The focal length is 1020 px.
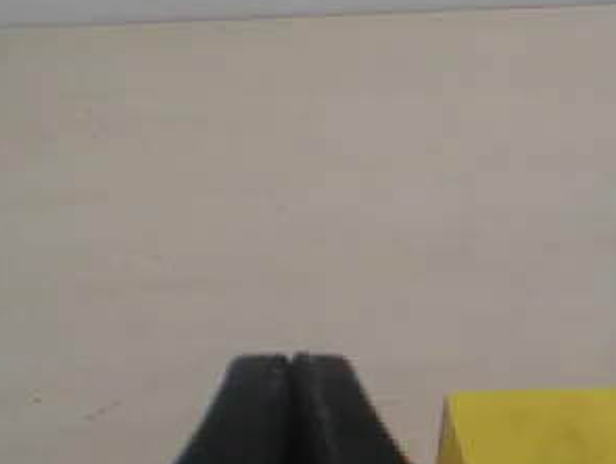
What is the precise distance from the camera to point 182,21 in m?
0.664

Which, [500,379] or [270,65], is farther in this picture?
[270,65]

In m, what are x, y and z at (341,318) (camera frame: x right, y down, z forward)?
(0.014, 0.035, 0.422)

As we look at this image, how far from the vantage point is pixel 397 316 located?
423mm

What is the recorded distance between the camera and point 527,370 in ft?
1.302

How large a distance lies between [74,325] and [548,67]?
334 mm

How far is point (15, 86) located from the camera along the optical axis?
0.591 meters

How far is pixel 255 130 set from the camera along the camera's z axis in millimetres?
547

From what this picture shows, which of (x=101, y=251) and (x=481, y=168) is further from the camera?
(x=481, y=168)

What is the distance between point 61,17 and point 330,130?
0.704 ft

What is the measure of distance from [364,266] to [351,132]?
117 mm

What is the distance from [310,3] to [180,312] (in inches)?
11.93

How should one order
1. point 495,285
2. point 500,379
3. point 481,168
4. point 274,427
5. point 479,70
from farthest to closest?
point 479,70, point 481,168, point 495,285, point 500,379, point 274,427

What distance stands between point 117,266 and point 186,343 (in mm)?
62

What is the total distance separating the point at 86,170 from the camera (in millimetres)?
516

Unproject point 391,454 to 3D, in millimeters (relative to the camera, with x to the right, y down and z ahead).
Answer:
(7, 20, 95)

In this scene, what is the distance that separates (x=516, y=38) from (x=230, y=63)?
0.594 feet

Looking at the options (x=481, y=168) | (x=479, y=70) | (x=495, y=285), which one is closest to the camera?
(x=495, y=285)

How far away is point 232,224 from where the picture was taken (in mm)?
477

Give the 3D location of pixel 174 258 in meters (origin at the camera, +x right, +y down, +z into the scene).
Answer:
(-0.059, 0.011, 0.455)

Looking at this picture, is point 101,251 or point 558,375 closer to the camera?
point 558,375

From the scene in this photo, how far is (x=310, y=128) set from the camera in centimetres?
54.9

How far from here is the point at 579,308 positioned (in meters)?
0.428
